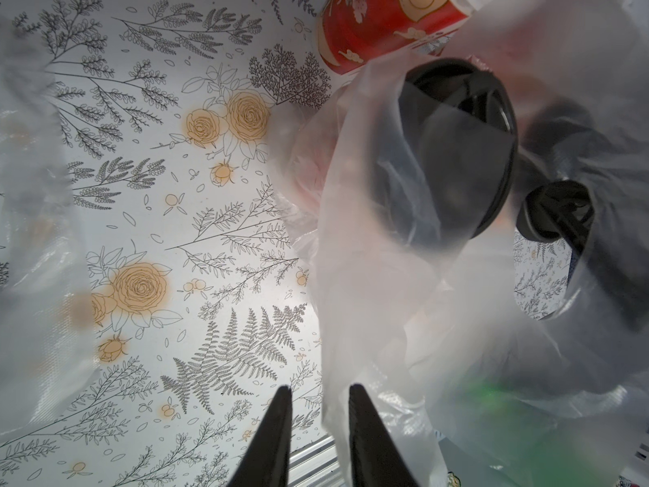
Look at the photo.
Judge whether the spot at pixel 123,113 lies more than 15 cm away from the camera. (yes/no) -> Yes
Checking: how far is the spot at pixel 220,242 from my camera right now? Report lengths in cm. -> The distance between the lens and the spot at pixel 220,242 is 26.0 cm.
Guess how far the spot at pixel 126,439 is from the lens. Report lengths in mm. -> From where the picture was taken, the spot at pixel 126,439 is about 256 mm away.
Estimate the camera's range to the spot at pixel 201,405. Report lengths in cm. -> The depth of the spot at pixel 201,405 is 28.4 cm.
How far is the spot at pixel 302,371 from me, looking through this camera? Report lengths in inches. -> The spot at pixel 302,371 is at a depth of 13.1 in.
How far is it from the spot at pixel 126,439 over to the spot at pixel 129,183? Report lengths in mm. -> The segment joining the spot at pixel 126,439 and the spot at pixel 129,183 has a length of 226 mm.
